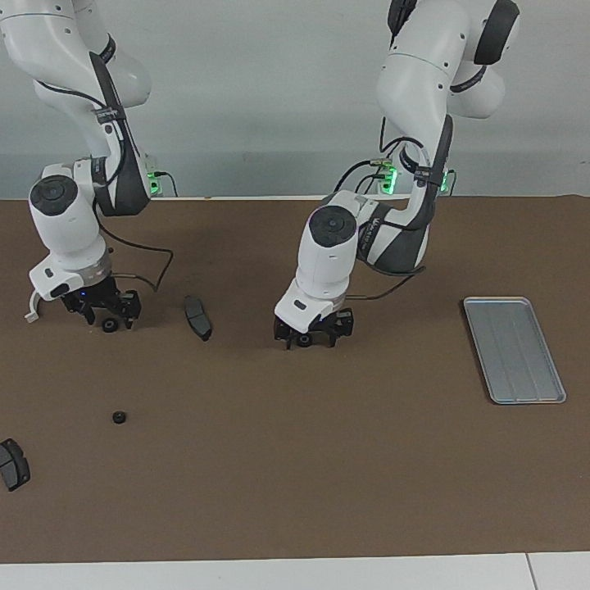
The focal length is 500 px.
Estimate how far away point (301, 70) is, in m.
1.648
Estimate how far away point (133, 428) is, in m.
0.897
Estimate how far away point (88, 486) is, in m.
0.839
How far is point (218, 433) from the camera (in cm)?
89.6
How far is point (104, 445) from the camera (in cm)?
87.9
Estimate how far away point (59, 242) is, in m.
0.757
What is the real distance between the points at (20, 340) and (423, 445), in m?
0.793
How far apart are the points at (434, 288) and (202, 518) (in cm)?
66.0
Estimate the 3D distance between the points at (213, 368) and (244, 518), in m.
0.279
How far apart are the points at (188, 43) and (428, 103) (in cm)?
106.2
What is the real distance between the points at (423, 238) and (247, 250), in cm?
48.0
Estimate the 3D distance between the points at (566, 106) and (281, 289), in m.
1.416
